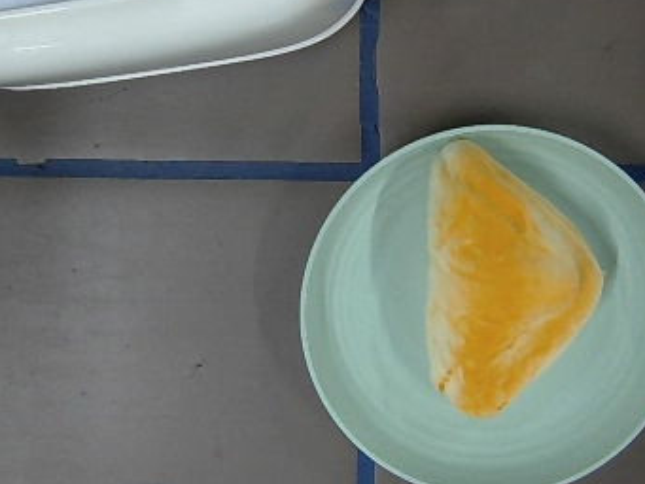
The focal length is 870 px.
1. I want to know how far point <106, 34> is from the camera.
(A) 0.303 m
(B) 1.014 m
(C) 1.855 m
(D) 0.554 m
A
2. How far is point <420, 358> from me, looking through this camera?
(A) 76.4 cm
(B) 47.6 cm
B
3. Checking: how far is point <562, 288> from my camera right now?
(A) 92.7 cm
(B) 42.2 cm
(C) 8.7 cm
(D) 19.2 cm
B
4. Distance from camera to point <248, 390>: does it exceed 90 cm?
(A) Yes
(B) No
B
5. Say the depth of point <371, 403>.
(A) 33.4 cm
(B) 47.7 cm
B
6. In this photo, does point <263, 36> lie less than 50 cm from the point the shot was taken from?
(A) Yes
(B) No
A
